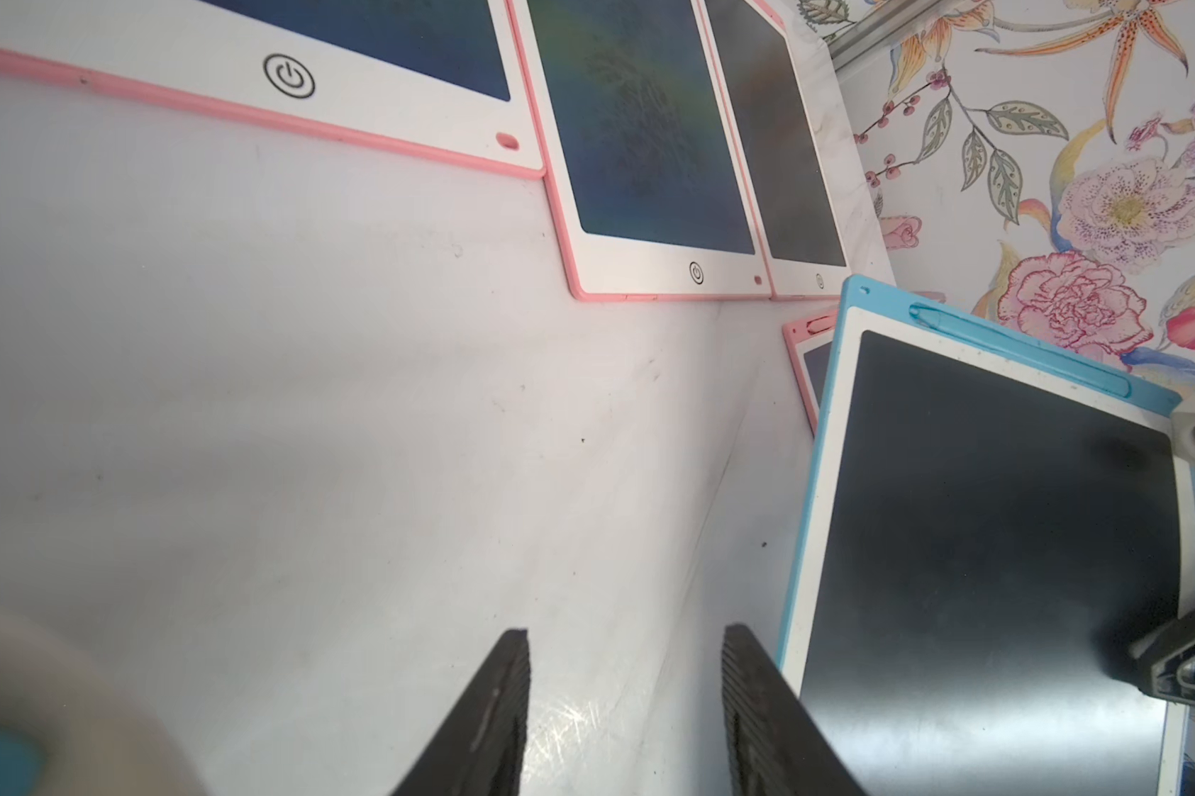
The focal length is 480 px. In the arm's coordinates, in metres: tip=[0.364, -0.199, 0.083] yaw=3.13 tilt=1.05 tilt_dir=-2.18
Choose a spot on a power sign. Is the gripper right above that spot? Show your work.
Power sign: pixel (290, 77)
Spot straight below the gripper: (455, 622)
Error right in the image ≈ -0.073 m
Error up in the image ≈ 0.145 m
Image right, in the arm's axes = (cos(yaw), sin(yaw)) = (cos(3.13), sin(3.13)) = (-1.000, 0.012)
Image up, in the arm's axes = (-sin(yaw), cos(yaw)) = (-0.012, -1.000)
Move = error right × image right + error up × image up = -0.073 × (-1.000, 0.012) + 0.145 × (-0.012, -1.000) = (0.071, -0.146) m
Target = tip + move = (0.364, -0.199) + (0.071, -0.146) = (0.435, -0.345) m
Length of the move = √(0.071² + (-0.146)²) = 0.162 m
Lined up (within 0.02 m)? 0.162 ≥ 0.02, so no
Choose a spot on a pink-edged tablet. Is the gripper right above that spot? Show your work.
Pink-edged tablet: pixel (288, 15)
Spot straight below the gripper: (455, 622)
Error right in the image ≈ -0.077 m
Error up in the image ≈ 0.165 m
Image right, in the arm's axes = (cos(yaw), sin(yaw)) = (cos(3.13), sin(3.13)) = (-1.000, 0.012)
Image up, in the arm's axes = (-sin(yaw), cos(yaw)) = (-0.012, -1.000)
Move = error right × image right + error up × image up = -0.077 × (-1.000, 0.012) + 0.165 × (-0.012, -1.000) = (0.075, -0.166) m
Target = tip + move = (0.364, -0.199) + (0.075, -0.166) = (0.439, -0.365) m
Length of the move = √(0.075² + (-0.166)²) = 0.182 m
Lined up (within 0.02 m)? 0.182 ≥ 0.02, so no
